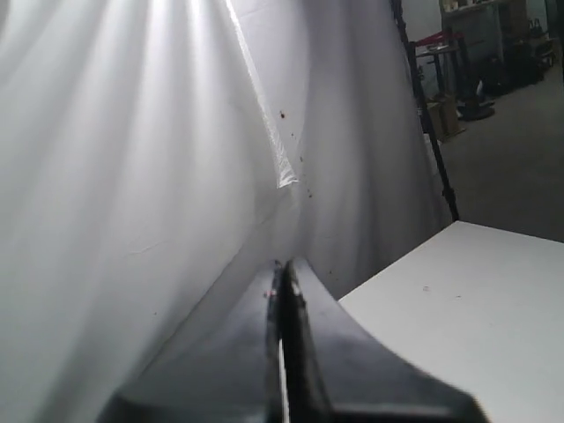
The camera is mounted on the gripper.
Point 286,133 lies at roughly 1.183 meters from the camera.
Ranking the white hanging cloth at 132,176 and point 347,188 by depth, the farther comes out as point 347,188.
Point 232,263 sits 1.127 meters from the camera.
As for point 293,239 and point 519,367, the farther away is point 293,239.
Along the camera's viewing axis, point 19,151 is 0.816 meters out.
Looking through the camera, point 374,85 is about 1.355 meters away.
